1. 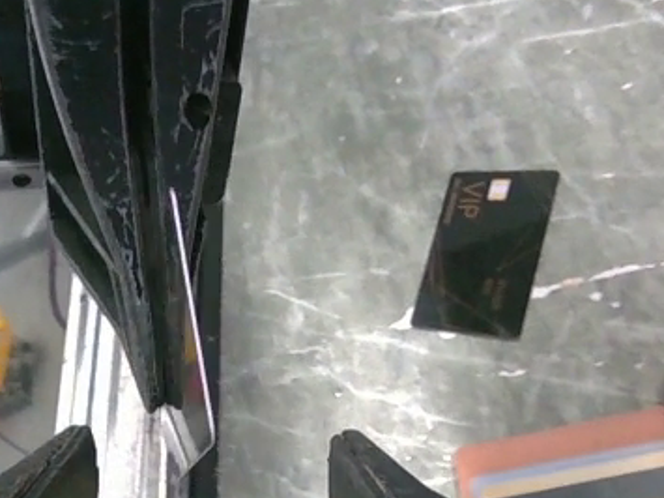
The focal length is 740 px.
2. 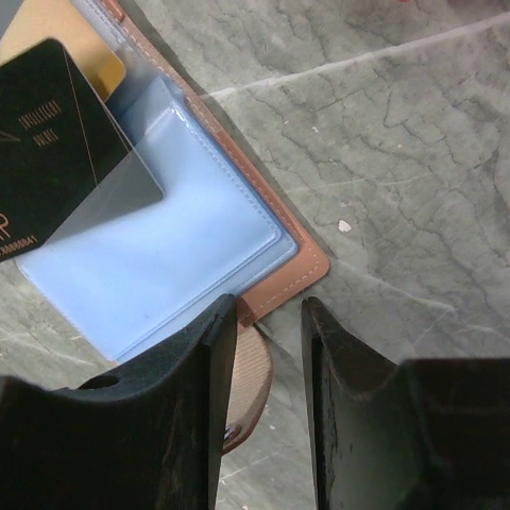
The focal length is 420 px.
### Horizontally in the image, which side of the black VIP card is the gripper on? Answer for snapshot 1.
left

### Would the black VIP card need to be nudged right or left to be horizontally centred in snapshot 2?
right

